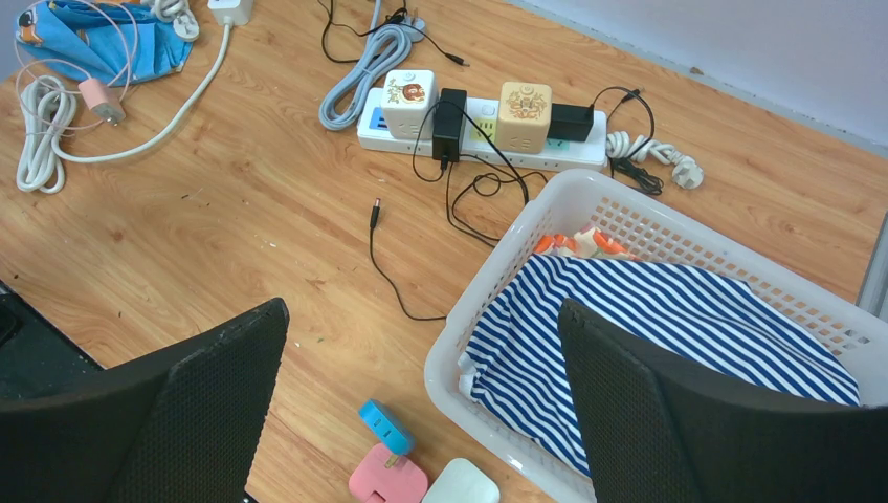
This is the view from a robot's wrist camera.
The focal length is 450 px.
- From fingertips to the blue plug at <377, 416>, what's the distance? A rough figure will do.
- Distance is 0.28 meters.
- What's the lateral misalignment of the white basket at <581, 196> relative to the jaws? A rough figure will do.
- Around 0.14 meters right.
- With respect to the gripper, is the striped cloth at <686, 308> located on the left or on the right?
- That's right.
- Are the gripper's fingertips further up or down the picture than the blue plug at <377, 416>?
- The gripper's fingertips are further up in the picture.
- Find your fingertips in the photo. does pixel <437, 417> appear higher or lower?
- In the photo, pixel <437, 417> appears lower than the fingertips.
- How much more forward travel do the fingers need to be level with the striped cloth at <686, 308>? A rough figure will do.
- 0.14 meters forward.
